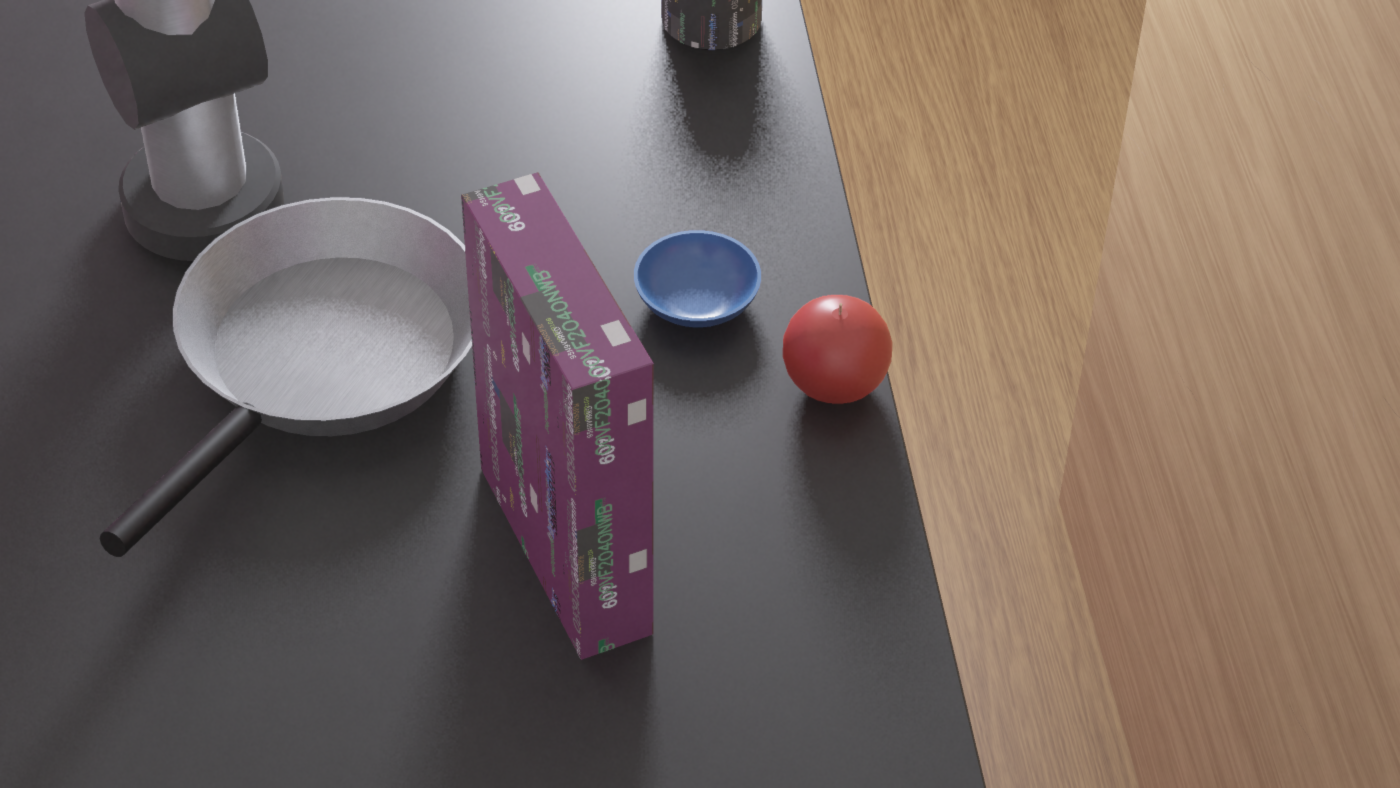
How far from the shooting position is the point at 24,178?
7.222 ft

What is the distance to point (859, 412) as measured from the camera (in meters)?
2.037

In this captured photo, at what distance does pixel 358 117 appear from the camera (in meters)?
2.258

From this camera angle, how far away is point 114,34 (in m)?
1.989

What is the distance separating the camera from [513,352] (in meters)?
1.781

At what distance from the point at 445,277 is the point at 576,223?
0.131m

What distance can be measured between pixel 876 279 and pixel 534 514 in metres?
1.523

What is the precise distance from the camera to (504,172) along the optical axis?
221.4cm

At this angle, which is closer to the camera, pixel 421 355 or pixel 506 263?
pixel 506 263

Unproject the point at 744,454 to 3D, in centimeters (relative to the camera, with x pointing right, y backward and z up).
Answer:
(3.4, -200.7, -4.6)

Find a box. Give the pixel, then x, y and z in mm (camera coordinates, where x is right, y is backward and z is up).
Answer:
[562,412], at (-88, -1706, -12)

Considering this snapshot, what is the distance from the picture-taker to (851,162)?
348.4 cm

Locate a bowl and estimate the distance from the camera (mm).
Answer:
[697, 278], 2127 mm

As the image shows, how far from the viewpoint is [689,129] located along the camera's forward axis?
225.3 centimetres

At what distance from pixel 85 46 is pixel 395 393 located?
50.9 cm

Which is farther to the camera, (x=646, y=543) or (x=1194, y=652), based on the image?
(x=1194, y=652)

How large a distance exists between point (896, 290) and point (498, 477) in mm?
1449

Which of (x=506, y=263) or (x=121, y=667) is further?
(x=121, y=667)

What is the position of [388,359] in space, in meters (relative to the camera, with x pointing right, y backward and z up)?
(-0.242, -2.063, 0.027)
